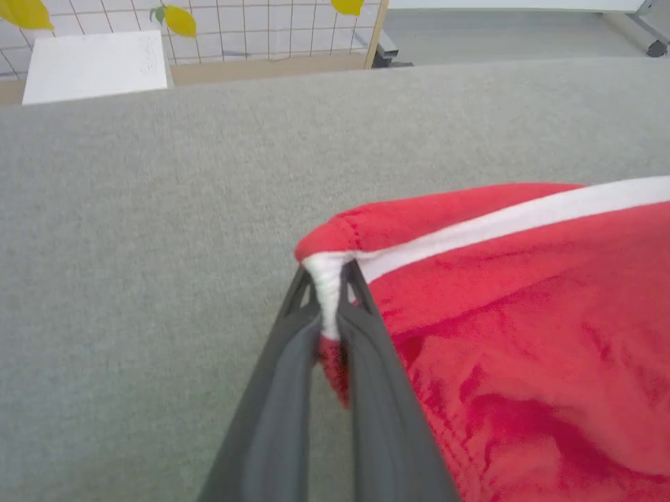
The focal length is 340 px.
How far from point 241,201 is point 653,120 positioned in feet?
1.245

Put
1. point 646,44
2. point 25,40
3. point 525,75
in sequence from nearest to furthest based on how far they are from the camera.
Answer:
point 525,75, point 25,40, point 646,44

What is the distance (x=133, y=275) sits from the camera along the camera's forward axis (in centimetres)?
16.6

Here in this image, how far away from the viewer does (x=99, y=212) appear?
0.587 feet

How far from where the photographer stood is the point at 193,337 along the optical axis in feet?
0.518

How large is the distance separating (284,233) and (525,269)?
0.434ft

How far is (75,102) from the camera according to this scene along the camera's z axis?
0.714 feet

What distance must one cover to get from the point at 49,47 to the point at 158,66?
20.7cm

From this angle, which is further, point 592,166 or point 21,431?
point 592,166

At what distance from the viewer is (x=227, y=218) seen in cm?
18.9

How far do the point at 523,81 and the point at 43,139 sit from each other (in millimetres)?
384

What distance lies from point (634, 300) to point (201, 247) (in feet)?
0.828

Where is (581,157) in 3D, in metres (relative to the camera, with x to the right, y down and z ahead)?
(0.189, -0.072, 0.265)

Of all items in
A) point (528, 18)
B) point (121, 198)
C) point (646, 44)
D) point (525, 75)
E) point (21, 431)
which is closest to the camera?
point (21, 431)

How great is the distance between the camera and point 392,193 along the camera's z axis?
0.711 feet

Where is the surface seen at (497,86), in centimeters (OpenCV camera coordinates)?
(14.2, -14.5, 29.9)

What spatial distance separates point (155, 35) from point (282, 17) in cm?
25.0

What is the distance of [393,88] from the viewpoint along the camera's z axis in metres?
0.273

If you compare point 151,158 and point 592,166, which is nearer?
point 151,158

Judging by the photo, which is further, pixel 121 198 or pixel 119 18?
pixel 119 18

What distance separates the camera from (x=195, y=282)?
0.556 ft

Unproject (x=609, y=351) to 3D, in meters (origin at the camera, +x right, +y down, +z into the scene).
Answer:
(0.147, 0.054, 0.188)

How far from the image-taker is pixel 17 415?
13.3cm
